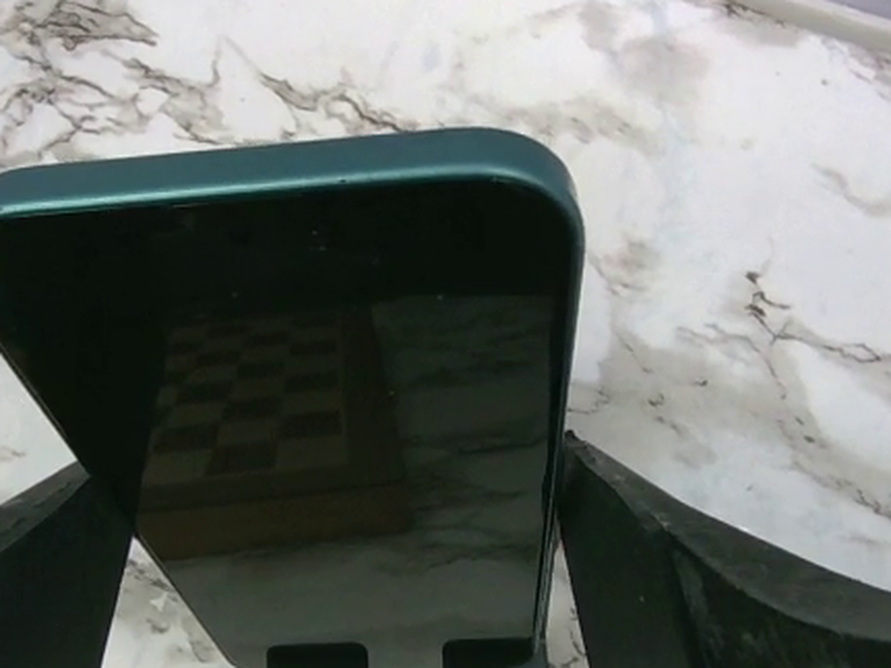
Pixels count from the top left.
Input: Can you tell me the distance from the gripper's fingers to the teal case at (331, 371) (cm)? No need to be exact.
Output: 5
